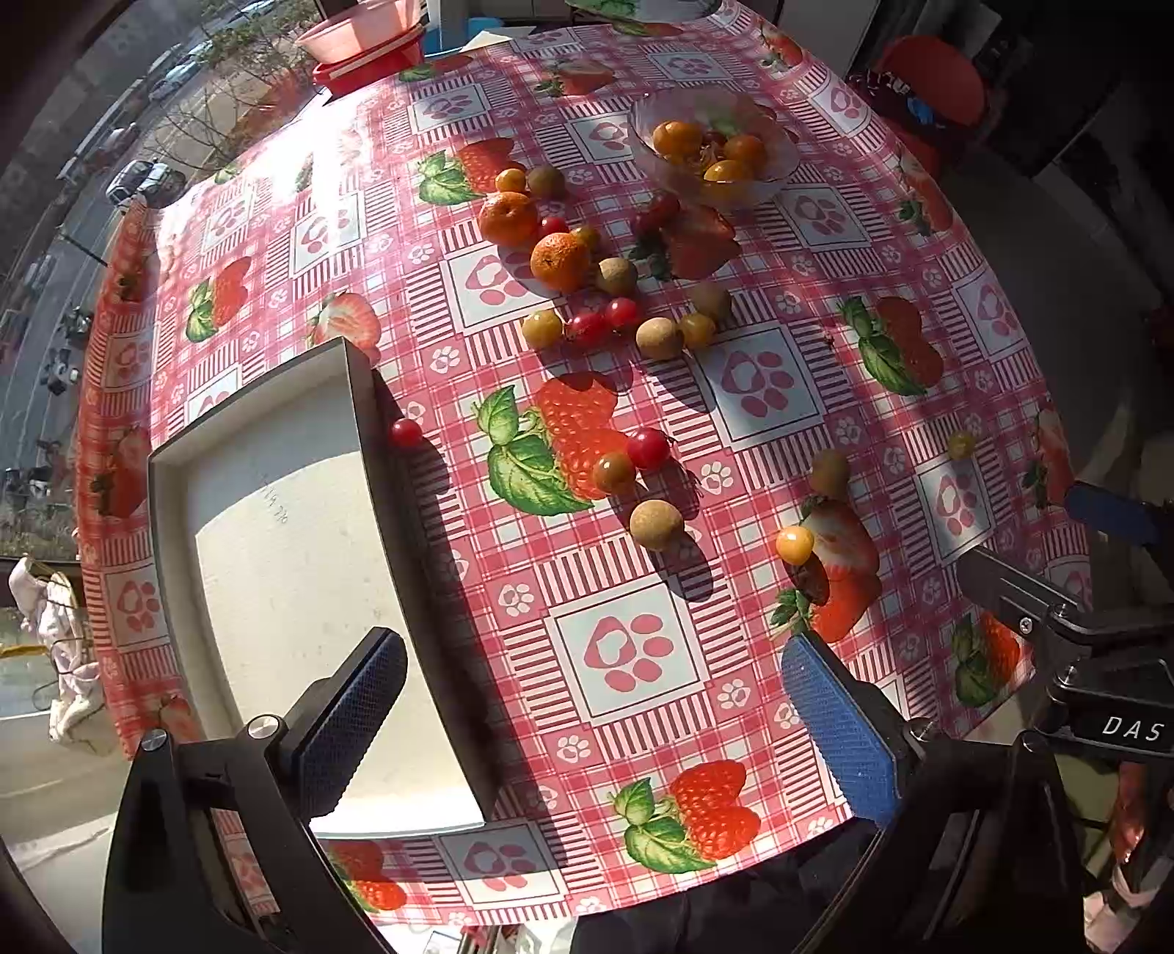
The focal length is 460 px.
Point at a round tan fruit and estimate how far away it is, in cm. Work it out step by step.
Location: (654, 525)
Edges: (635, 507), (674, 540)
Size in pixels = √((674 - 635)² + (540 - 507)²) = 51 px
True size ≈ 2.5 cm
Distance = focal length · true size / size in pixels = 460 · 2.5 / 51 = 22.5 cm
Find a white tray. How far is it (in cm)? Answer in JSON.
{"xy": [283, 548], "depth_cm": 23.6}
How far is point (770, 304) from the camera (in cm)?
25.6
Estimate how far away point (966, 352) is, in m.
0.246
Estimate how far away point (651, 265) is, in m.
0.260
